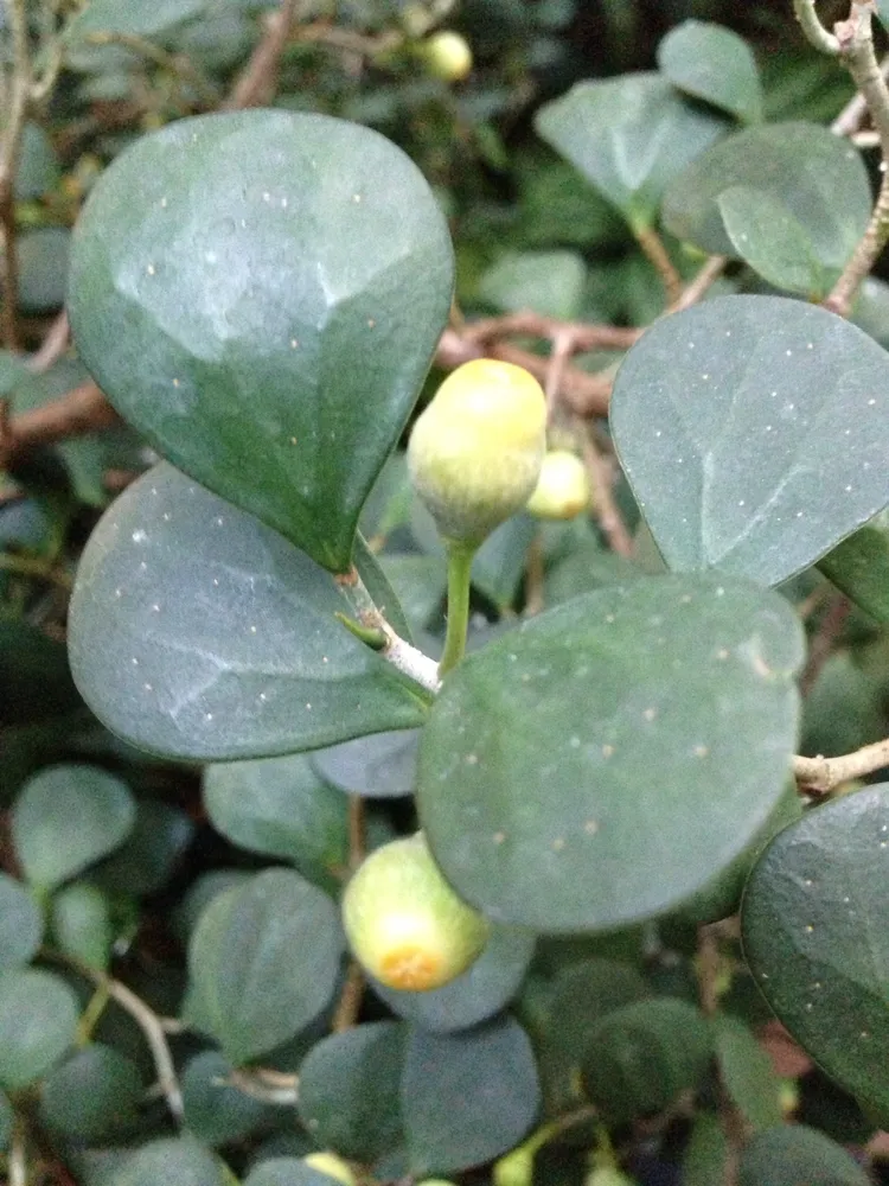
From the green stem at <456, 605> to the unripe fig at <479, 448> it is 0.5 inches.
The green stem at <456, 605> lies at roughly 4.4 inches from the camera.
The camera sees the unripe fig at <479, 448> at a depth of 4.1 inches.
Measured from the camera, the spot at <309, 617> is 4.5 inches away.
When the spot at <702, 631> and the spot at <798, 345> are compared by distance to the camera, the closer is the spot at <702, 631>.
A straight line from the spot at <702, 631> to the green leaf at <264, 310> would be 1.4 inches long.
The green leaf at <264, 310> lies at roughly 4.1 inches from the camera.
